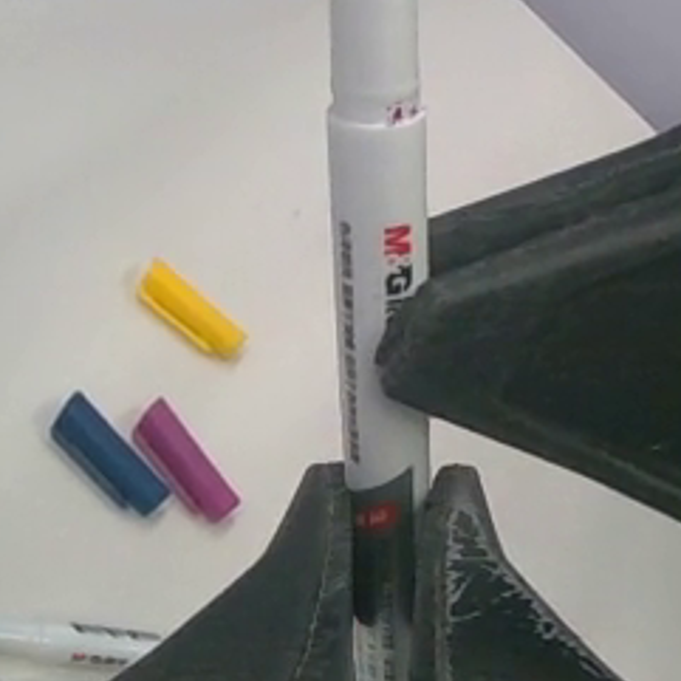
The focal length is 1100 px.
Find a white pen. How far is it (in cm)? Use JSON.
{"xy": [374, 114], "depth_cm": 10.7}
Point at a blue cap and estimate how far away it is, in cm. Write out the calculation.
Pixel: (86, 436)
Opposite edges: (59, 409), (157, 507)
Span in the image = sqrt((157 - 59)**2 + (507 - 409)**2) = 139 px
Real span ~ 4.0 cm
Depth = focal length * real span / span in the image = 1100 * 4.0 / 139 = 31.7 cm
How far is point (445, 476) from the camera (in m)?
0.144
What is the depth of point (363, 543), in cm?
12.4
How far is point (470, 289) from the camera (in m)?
0.115
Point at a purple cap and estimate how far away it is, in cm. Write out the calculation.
Pixel: (159, 436)
Opposite edges: (145, 415), (224, 519)
Span in the image = sqrt((224 - 145)**2 + (519 - 415)**2) = 131 px
Real span ~ 4.0 cm
Depth = focal length * real span / span in the image = 1100 * 4.0 / 131 = 33.6 cm
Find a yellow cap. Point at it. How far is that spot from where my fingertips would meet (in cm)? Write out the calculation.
Where the fingertips would meet: at (399, 491), depth ~ 14.8 cm
Yellow cap: at (168, 295), depth ~ 36.7 cm
Ahead = object depth - fingertip depth = 36.7 - 14.8 = 21.9 cm
Right of the fingertips ~ -9.0 cm
Down from the fingertips ~ -2.9 cm
Total distance = sqrt(ahead**2 + right**2 + down**2) = sqrt(21.9**2 + (-9.0)**2 + (-2.9)**2) = 23.9 cm
